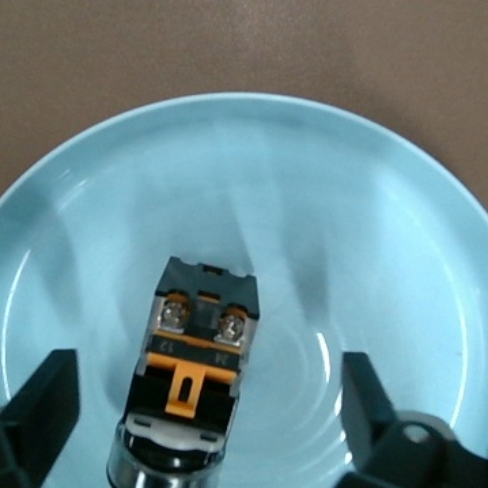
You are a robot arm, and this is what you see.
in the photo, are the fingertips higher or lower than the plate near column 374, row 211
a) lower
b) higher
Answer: a)
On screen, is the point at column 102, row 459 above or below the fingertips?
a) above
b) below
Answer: b)
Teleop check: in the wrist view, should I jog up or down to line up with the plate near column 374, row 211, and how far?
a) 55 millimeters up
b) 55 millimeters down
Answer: a)
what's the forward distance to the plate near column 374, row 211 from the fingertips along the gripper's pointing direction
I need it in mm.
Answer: 6 millimeters
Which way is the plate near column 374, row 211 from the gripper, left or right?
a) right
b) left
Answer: a)
